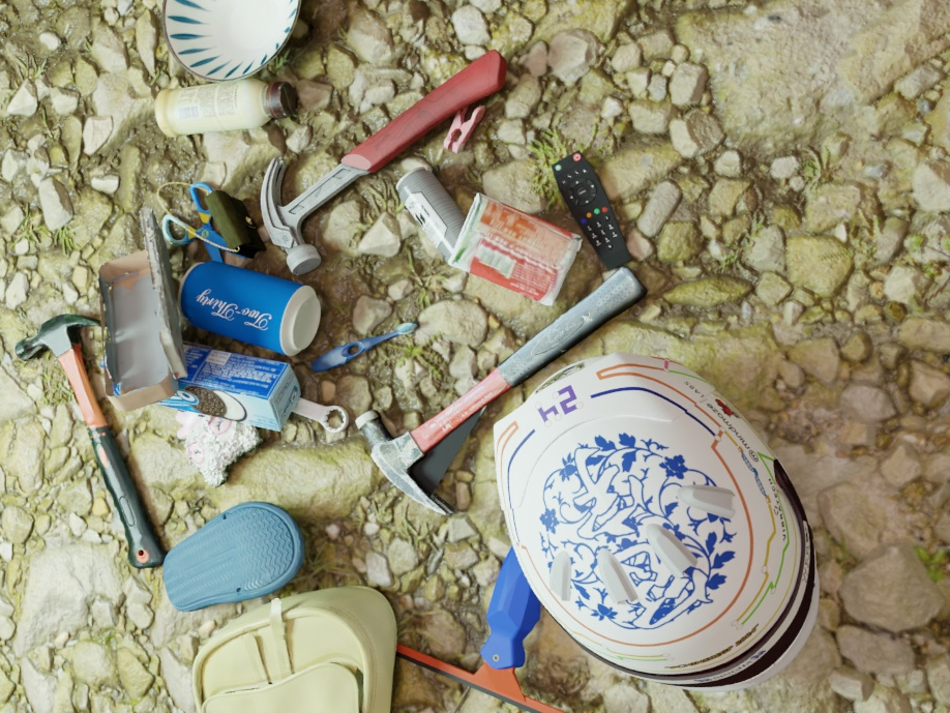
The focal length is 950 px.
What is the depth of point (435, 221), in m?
0.973
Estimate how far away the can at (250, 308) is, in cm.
105.4
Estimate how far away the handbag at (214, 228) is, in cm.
102.3
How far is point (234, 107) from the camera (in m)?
1.066
